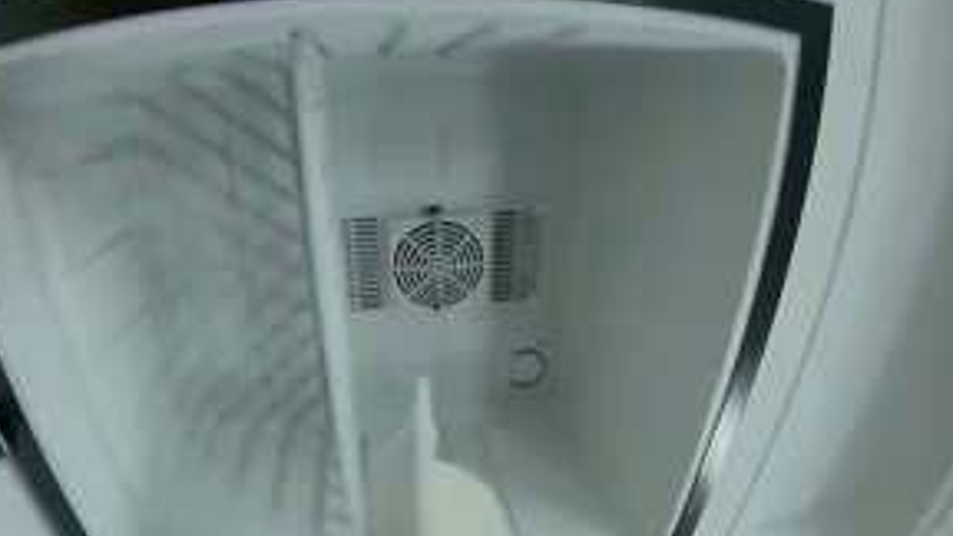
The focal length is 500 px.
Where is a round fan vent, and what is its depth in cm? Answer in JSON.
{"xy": [441, 256], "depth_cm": 43.1}
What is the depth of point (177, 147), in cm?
36.5
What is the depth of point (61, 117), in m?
0.254
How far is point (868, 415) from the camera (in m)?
1.324
